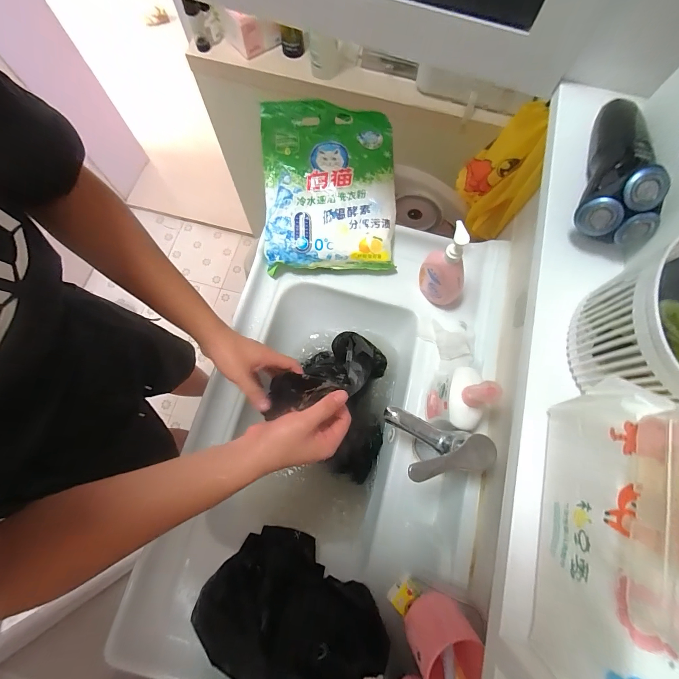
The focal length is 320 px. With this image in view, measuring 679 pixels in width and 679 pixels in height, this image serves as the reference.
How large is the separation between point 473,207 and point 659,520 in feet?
2.227

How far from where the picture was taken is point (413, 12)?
32.7cm

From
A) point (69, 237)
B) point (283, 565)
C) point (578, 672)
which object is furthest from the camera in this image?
point (283, 565)

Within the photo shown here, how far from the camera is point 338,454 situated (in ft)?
2.086

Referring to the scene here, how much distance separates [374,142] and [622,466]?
669 millimetres

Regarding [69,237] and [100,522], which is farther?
[69,237]

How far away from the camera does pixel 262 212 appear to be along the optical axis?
4.141 ft

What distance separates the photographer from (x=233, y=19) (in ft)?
2.246

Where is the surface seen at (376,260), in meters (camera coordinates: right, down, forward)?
(0.073, -0.157, 0.646)

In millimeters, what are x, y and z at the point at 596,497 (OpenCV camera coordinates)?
(143, 88, 180)

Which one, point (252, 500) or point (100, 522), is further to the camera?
point (252, 500)

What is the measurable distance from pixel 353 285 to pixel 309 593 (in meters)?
0.518

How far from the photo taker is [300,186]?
24.86 inches

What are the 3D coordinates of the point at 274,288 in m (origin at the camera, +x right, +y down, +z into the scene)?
(-0.130, -0.102, 0.646)

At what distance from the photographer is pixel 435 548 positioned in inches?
20.53

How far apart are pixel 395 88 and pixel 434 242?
0.417 meters

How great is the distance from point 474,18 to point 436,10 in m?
0.039

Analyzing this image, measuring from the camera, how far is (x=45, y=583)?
0.957 feet

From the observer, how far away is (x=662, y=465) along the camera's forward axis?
15.4 cm

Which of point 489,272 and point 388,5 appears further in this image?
point 489,272

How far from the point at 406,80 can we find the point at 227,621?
108.6 centimetres

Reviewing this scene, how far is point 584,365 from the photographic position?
0.267 metres

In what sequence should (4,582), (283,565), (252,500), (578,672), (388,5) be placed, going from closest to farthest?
(578,672) → (4,582) → (388,5) → (283,565) → (252,500)
